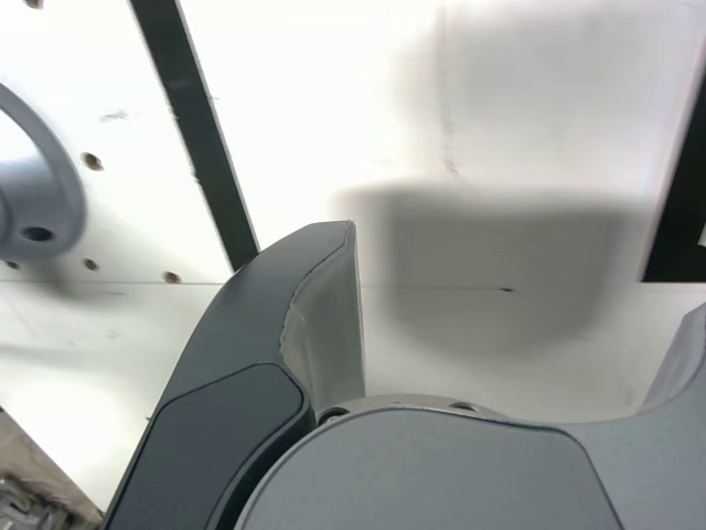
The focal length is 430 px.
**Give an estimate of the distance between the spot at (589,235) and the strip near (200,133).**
Around 16.7cm.

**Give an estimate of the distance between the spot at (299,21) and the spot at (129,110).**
Around 8.6cm.

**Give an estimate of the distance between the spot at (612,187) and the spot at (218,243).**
Around 17.5cm.

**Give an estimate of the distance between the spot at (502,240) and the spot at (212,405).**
Around 14.7cm.

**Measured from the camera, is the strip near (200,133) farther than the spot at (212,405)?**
Yes.

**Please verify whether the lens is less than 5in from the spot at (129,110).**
No.

